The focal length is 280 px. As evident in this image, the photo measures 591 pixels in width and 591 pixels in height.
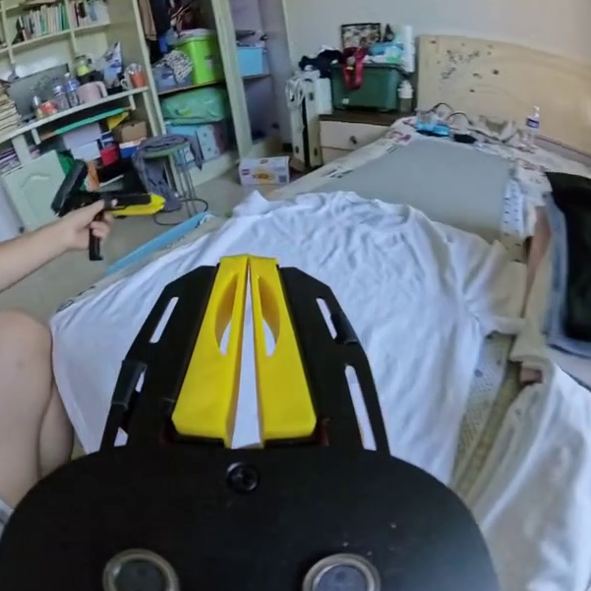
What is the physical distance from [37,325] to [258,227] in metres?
0.68

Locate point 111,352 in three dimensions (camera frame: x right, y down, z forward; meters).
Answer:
(-0.379, 0.127, 0.505)

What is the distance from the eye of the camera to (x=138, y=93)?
2165mm

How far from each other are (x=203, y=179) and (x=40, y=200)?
6.272ft

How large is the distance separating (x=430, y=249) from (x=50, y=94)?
3356mm

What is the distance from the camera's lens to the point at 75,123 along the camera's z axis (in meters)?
1.83

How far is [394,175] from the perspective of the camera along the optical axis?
1198mm

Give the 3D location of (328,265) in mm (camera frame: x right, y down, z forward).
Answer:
(84, -74, 702)

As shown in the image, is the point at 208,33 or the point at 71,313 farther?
the point at 208,33

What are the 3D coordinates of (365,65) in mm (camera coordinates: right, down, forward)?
(768, -2186, 2160)

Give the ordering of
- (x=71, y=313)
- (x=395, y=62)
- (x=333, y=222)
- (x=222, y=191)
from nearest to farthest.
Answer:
(x=71, y=313)
(x=333, y=222)
(x=395, y=62)
(x=222, y=191)

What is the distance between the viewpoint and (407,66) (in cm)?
219.0

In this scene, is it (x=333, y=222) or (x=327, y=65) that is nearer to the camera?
(x=333, y=222)

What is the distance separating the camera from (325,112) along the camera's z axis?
2.63 metres

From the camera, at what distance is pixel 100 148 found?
2.40 meters

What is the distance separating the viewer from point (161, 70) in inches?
85.71

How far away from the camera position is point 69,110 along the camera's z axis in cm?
165.6

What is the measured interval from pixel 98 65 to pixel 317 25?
8.792 ft

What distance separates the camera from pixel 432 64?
2.15 m

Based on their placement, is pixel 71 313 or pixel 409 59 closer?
pixel 71 313

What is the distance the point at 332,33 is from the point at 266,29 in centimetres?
100.2

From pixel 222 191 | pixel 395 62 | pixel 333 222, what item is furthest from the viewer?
pixel 222 191

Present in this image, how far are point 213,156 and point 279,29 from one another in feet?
6.54
